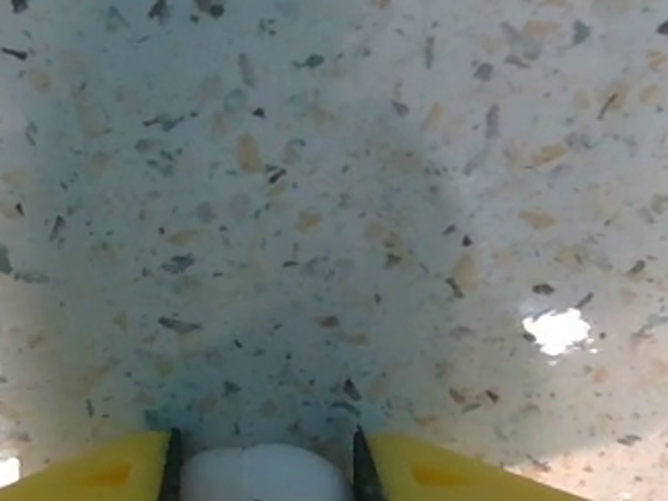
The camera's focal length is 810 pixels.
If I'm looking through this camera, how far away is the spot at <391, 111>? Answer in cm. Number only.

8.2

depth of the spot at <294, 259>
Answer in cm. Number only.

8.7

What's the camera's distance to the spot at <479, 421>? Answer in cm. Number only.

9.8

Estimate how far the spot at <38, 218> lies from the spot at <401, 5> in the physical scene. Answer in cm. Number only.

4.3

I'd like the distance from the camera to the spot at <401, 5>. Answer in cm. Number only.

7.7

